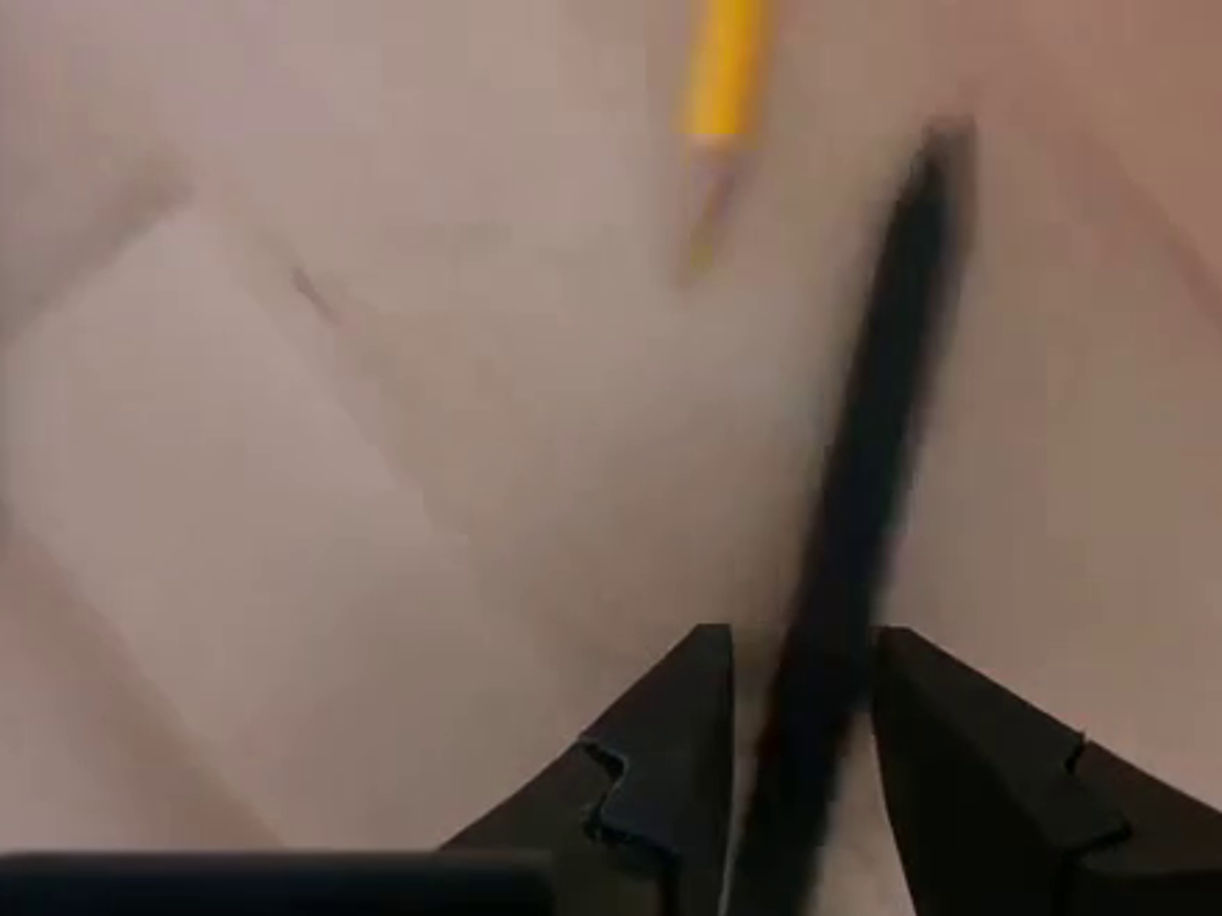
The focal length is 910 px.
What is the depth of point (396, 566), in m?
0.11
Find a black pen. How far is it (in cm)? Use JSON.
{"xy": [861, 419], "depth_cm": 10.9}
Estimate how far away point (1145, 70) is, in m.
0.11
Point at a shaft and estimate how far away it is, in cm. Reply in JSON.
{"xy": [816, 641], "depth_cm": 10.9}
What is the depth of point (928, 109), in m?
0.11
